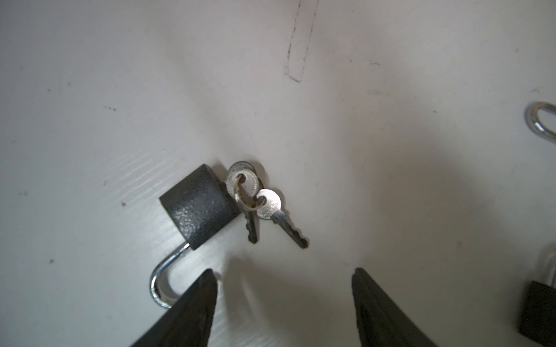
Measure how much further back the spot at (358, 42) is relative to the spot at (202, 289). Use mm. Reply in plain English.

The spot at (358, 42) sits deeper in the scene than the spot at (202, 289), by 51 millimeters.

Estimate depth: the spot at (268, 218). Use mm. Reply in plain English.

The depth at the spot at (268, 218) is 110 millimeters.

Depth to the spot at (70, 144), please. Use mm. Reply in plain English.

Looking through the camera, the spot at (70, 144) is about 110 millimeters away.

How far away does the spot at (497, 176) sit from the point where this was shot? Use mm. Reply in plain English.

The depth at the spot at (497, 176) is 121 millimeters.

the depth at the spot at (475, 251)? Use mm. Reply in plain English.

The distance between the camera and the spot at (475, 251) comes out to 114 millimeters.

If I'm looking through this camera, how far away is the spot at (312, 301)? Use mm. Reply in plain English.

The spot at (312, 301) lies at roughly 106 millimeters from the camera.

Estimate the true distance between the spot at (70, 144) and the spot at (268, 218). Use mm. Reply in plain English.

The distance from the spot at (70, 144) to the spot at (268, 218) is 120 millimeters.

